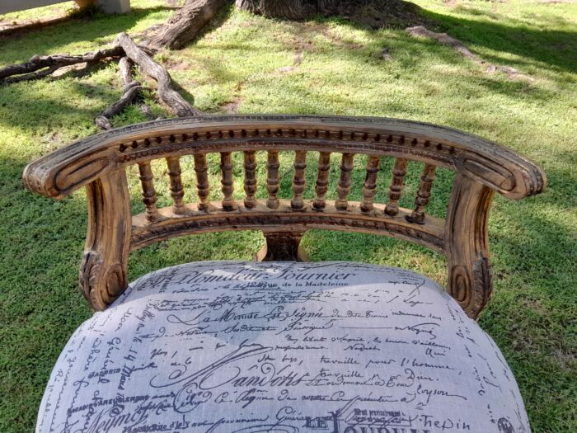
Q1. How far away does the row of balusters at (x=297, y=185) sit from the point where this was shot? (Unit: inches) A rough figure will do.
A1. 34

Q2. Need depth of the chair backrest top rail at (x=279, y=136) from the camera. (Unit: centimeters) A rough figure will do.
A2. 82

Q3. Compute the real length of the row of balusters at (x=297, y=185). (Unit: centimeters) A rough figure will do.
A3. 37

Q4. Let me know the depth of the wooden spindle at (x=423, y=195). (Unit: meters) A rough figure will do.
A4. 0.83

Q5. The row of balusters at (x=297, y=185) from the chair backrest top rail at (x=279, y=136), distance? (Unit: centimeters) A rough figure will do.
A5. 8

